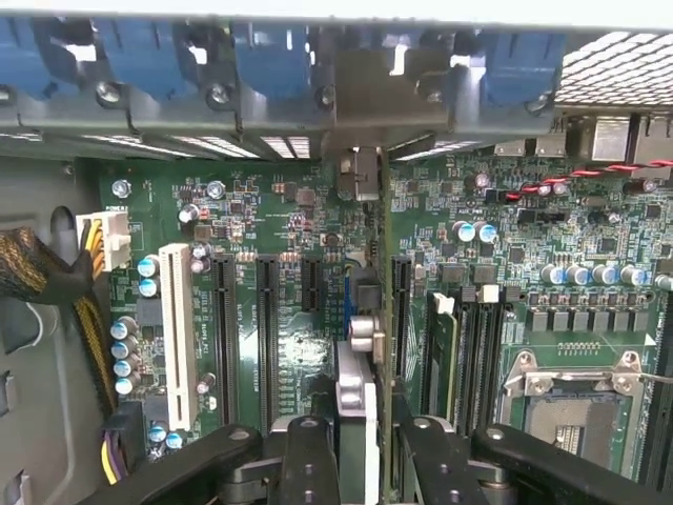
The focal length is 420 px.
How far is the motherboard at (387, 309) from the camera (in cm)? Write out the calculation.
Real size ≈ 27.3 cm
Edge pixels: (111, 297), (662, 321)
Apparent size = √((662 − 111)² + (321 − 297)²) = 552 px
Depth = focal length × real size / apparent size = 420 × 27.3 / 552 = 20.8 cm
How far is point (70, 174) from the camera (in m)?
0.172
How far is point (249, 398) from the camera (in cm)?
20.3
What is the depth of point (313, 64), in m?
0.076
